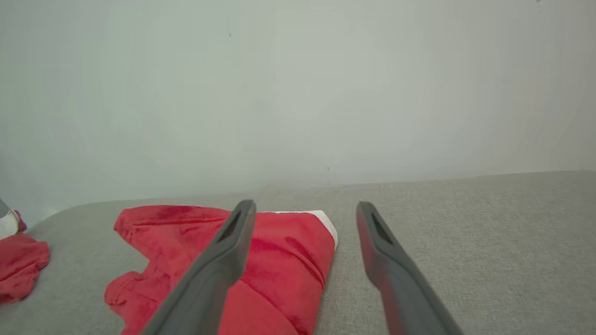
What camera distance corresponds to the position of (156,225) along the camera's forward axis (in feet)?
0.647

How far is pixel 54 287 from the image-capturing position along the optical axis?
11.57 inches

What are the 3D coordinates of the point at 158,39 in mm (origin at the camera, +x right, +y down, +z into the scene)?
(-304, -278, 591)

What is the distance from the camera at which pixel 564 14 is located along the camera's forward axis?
40.0 centimetres

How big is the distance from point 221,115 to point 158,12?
23.4cm

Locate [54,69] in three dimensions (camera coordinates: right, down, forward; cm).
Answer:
(-63.5, -25.5, 69.1)

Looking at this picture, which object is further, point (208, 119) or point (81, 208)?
point (208, 119)

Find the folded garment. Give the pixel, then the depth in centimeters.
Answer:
(279, 266), 19.6 centimeters

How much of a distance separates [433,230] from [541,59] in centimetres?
42.9

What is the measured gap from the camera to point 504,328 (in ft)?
0.515

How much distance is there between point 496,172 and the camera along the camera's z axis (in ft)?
1.797

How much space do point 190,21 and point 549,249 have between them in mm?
677

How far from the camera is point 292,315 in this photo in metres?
0.168

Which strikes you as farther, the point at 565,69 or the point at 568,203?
the point at 565,69

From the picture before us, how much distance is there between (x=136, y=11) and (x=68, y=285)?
54.9 centimetres

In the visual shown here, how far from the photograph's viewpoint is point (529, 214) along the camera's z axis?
24.6 cm

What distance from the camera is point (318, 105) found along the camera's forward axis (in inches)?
22.63

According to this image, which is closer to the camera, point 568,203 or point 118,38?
point 568,203
